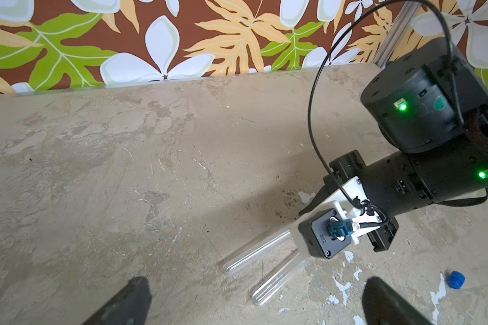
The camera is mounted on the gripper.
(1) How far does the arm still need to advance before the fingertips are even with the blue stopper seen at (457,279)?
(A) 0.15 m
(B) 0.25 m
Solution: A
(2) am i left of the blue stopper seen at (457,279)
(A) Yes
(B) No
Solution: A
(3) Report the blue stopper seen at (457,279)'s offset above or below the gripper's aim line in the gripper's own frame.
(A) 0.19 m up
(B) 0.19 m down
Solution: B
